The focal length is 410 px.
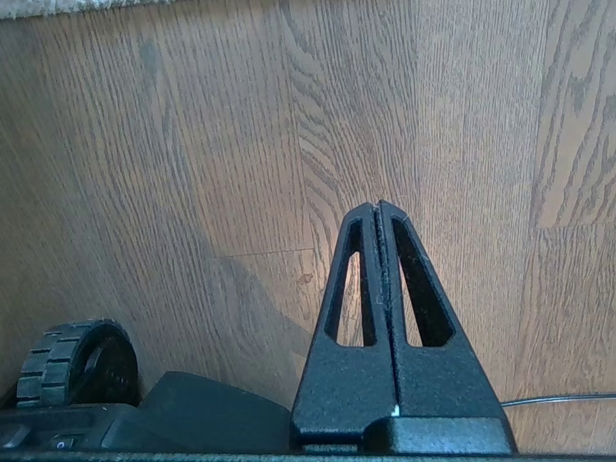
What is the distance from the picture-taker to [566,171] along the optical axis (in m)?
0.427

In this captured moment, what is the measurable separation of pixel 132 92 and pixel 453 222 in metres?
0.371

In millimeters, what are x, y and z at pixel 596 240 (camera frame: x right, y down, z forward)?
(337, 11, 455)

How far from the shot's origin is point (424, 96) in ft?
1.353

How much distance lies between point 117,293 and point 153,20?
0.324 m

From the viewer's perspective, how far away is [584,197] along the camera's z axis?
43.7cm

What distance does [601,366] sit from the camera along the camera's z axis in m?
0.523

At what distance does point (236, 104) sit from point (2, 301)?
0.405 metres

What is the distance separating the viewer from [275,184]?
0.465 meters

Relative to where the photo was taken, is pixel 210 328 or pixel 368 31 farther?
pixel 210 328

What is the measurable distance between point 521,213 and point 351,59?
252mm

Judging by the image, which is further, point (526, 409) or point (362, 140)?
point (526, 409)

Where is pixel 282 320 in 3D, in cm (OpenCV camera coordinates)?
(-3.2, 11.5, 53.5)

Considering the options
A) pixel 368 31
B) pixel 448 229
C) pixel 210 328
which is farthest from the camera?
pixel 210 328

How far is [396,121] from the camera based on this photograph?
42.5 centimetres

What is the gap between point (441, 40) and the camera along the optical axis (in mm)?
391

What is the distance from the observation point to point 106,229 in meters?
0.506
